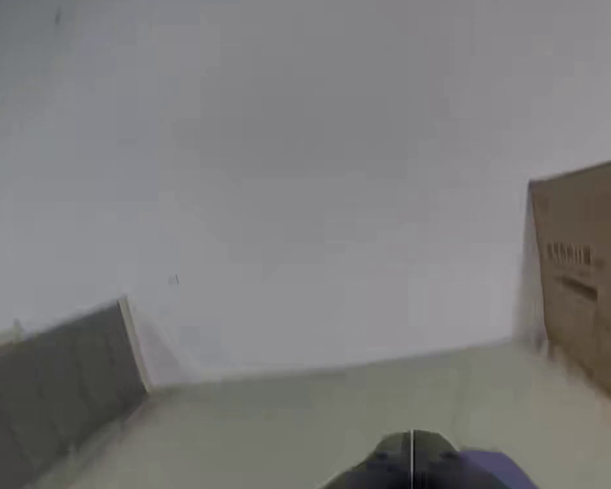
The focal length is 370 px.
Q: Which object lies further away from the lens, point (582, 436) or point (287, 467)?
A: point (287, 467)
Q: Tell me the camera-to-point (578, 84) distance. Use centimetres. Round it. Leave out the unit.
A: 93
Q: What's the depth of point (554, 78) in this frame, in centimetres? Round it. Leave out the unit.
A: 95
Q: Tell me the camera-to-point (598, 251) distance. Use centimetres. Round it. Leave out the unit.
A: 60
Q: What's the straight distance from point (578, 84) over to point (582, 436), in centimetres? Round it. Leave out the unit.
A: 111
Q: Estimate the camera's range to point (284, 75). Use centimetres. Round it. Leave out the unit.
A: 119
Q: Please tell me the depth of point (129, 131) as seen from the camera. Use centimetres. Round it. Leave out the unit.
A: 137
